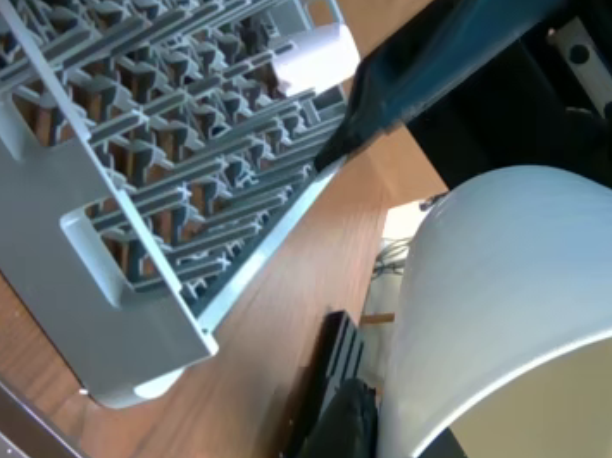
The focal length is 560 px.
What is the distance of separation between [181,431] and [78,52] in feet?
0.943

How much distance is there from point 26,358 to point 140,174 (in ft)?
0.515

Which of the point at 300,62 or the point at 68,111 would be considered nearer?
the point at 68,111

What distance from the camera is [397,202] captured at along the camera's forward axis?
99.0 centimetres

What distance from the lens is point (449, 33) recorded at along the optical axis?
0.119 m

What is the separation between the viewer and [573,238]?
0.074 meters

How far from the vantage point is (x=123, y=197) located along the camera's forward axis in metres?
0.310

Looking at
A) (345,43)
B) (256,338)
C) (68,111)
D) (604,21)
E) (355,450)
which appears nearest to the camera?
(355,450)

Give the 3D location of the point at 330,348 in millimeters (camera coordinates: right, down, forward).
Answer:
(28, 132, 625)

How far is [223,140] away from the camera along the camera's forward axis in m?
0.541

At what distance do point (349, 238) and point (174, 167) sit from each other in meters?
0.355

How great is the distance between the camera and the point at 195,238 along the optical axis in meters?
0.471

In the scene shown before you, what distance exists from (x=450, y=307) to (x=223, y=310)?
1.183 ft

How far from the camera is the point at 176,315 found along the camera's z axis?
329 mm

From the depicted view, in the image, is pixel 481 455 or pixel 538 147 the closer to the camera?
pixel 481 455

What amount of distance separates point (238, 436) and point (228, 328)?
91mm

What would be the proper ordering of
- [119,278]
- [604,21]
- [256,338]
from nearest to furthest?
[604,21]
[119,278]
[256,338]

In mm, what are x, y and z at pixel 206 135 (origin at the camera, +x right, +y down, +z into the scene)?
(-91, -88, 535)

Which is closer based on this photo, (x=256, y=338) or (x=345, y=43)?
(x=256, y=338)

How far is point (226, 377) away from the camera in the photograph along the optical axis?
1.610 feet

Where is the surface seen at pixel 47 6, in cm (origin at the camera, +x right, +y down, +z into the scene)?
(-18.2, -15.9, 41.5)

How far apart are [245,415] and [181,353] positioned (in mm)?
184

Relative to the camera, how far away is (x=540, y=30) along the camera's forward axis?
6.05 inches
